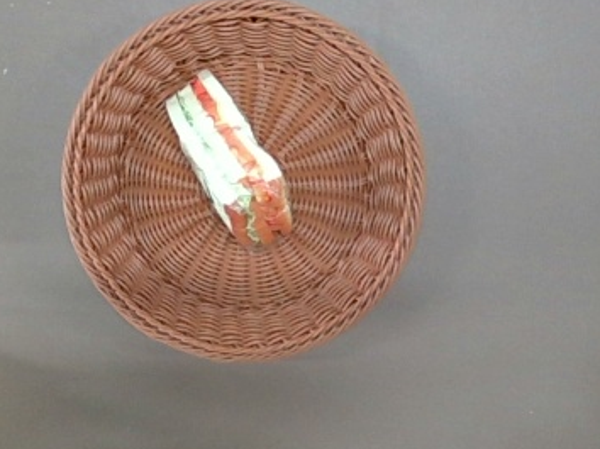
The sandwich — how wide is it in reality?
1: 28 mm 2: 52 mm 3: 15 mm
2
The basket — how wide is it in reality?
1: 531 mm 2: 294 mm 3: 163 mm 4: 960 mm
2
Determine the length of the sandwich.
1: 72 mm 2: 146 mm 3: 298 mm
2
